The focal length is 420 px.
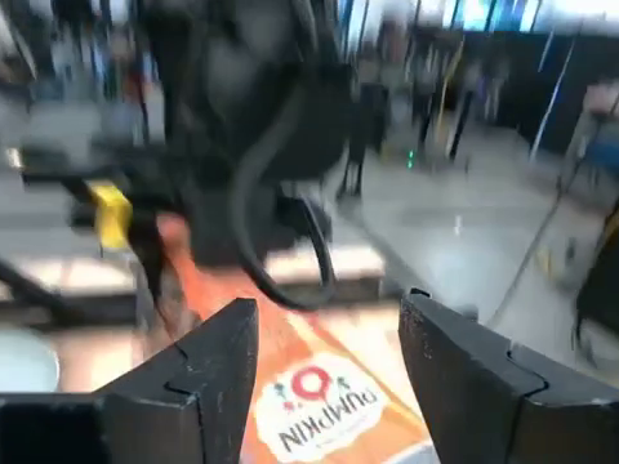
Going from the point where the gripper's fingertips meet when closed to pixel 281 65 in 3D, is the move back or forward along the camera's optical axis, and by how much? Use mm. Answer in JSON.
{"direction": "forward", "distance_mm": 69}

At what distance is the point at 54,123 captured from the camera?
1.106 meters

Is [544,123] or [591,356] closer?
[591,356]

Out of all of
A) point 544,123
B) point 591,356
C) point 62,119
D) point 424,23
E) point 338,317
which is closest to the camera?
point 338,317

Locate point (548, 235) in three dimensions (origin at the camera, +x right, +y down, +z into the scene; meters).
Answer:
(1.980, 0.027, 3.502)

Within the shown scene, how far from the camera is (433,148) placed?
488.6 cm

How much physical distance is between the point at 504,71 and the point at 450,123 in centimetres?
77.5

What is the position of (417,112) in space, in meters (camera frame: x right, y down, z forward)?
(1.183, -1.315, 4.634)

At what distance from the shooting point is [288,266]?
0.770 m

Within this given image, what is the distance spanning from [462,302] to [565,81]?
3.457 m

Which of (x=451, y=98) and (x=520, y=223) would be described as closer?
(x=520, y=223)

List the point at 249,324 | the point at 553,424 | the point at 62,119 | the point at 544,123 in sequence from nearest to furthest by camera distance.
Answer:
the point at 553,424 → the point at 249,324 → the point at 62,119 → the point at 544,123

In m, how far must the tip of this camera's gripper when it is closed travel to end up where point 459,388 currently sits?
0.040

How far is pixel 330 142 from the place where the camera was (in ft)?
0.669

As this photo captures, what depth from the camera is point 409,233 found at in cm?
313.1

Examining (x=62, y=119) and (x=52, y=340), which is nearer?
(x=52, y=340)

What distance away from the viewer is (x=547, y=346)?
7.102 ft

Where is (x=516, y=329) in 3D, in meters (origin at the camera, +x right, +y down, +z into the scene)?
(1.105, 0.521, 2.251)

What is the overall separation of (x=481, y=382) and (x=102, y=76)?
4.110 m

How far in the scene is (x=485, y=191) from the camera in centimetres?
432.4

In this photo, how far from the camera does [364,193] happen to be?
3742 mm

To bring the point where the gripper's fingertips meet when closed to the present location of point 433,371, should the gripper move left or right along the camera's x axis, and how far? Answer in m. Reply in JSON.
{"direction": "right", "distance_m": 0.019}

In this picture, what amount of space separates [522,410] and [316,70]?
15.9 cm

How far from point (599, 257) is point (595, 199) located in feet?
8.567

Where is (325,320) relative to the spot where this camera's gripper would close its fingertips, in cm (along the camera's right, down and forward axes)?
(1.8, 12.0, 54.8)

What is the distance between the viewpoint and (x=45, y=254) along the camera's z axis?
2.236 m

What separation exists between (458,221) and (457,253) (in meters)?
0.626
